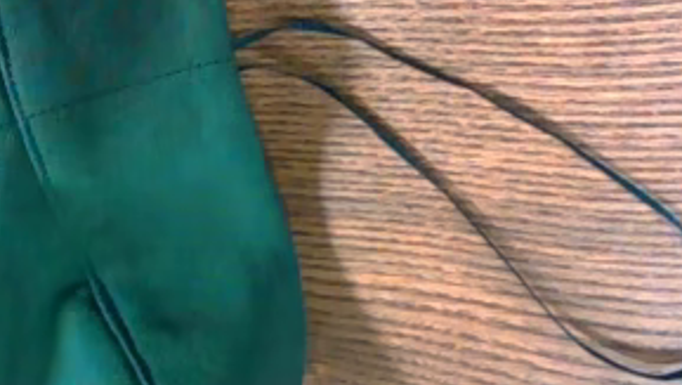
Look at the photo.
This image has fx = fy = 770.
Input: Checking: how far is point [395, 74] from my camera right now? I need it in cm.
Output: 15.6 centimetres.
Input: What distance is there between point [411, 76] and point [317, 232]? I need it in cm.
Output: 4.0 centimetres.
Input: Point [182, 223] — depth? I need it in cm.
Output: 15.4 centimetres.
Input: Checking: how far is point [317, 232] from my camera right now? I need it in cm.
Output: 17.0 centimetres.
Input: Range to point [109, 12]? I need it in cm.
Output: 14.4 centimetres.
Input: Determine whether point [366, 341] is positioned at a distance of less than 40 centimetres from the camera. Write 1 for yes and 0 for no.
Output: 1
